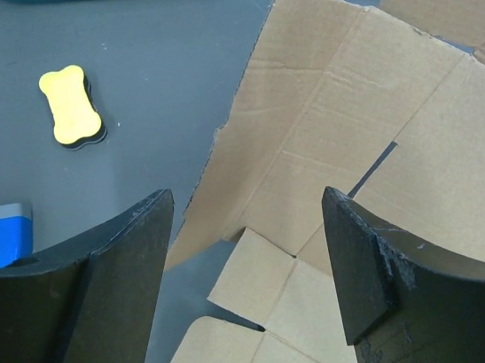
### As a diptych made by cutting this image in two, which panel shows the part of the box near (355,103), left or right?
right

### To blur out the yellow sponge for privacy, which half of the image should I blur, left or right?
left

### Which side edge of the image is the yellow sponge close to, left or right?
left

